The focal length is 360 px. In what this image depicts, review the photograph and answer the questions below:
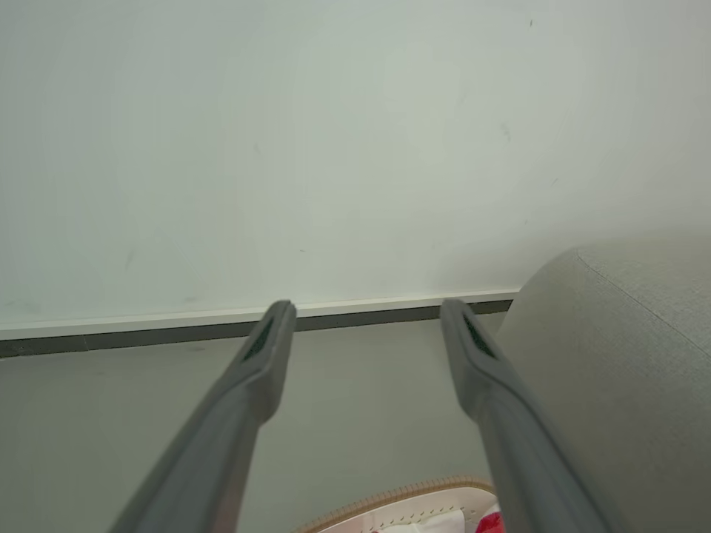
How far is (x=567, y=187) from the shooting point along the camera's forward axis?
74.7 centimetres

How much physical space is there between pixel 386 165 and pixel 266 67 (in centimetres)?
23.3

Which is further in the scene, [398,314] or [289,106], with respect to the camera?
[398,314]

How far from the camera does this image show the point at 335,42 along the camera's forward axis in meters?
0.495

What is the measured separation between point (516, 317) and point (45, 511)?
0.714m

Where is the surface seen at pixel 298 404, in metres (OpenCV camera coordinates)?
(-0.096, 0.238, 0.610)

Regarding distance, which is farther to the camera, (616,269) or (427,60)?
(427,60)

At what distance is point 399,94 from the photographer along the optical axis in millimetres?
555

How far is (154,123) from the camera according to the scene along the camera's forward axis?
1.594 feet

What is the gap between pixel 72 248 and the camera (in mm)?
541

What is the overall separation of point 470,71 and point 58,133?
585 mm

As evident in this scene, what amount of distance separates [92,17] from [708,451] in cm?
81.0

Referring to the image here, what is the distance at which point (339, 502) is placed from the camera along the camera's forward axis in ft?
1.588

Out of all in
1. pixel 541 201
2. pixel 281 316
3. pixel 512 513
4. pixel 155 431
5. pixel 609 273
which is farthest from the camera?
pixel 541 201

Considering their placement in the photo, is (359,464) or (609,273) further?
(359,464)

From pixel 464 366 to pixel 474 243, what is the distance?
0.724 m

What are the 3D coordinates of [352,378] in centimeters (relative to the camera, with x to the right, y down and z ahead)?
(-0.5, 21.2, 67.2)

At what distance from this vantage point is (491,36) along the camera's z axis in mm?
544

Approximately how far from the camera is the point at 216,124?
1.669 ft

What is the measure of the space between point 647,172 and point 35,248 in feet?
3.824

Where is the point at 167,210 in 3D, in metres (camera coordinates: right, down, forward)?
(-0.284, -0.085, 0.552)

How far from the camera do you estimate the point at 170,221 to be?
0.562 m

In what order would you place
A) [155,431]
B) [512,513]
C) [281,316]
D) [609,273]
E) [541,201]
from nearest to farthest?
[512,513]
[281,316]
[609,273]
[155,431]
[541,201]
